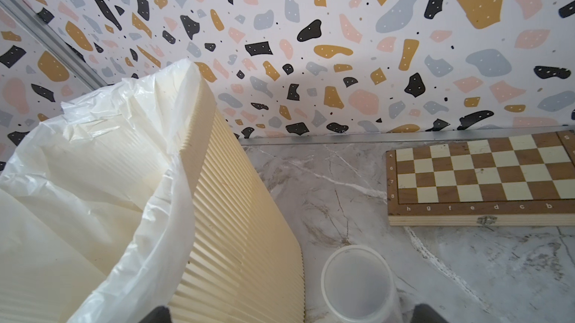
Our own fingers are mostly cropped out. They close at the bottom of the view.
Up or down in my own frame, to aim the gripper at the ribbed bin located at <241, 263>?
Down.
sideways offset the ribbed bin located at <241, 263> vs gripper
Left 4.4 centimetres.
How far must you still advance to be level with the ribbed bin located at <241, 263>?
9.5 centimetres.
